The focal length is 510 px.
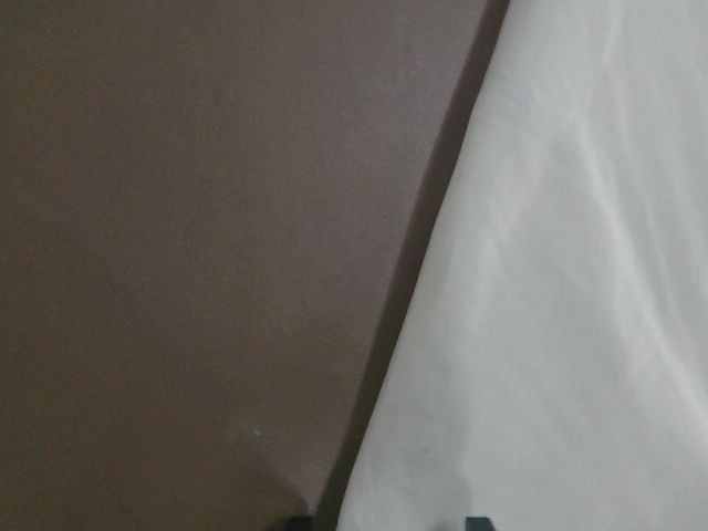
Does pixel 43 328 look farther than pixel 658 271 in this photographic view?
No

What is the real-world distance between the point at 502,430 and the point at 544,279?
0.192 ft

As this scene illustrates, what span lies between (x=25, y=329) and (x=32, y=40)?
72mm

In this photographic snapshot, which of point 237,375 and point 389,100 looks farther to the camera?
point 389,100

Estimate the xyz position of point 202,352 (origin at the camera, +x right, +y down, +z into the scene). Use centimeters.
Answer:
(-4.2, 2.3, 14.2)

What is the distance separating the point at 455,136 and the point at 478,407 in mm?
95

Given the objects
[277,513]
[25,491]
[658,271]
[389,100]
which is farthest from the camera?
[658,271]

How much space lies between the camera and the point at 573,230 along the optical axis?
20.5 cm

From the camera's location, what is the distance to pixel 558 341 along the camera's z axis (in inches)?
7.72

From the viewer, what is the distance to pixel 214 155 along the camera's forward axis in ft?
0.48

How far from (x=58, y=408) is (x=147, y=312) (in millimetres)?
31

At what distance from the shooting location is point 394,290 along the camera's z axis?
0.555 ft

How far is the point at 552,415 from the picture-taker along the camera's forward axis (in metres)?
0.19

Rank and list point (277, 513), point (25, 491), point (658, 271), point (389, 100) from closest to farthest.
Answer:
point (25, 491), point (277, 513), point (389, 100), point (658, 271)

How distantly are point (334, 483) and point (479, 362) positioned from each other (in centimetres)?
6.3

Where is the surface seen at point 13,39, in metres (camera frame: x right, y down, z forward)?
(-0.085, -0.057, 0.127)

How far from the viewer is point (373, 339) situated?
165mm

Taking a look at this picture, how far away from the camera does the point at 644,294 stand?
0.728 feet

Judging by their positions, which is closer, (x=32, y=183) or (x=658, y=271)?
(x=32, y=183)

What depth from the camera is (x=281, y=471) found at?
150 mm

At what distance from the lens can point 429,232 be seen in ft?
0.58

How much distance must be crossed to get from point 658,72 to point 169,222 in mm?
227

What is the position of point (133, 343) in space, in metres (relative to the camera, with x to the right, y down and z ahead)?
(-0.058, 0.020, 0.135)
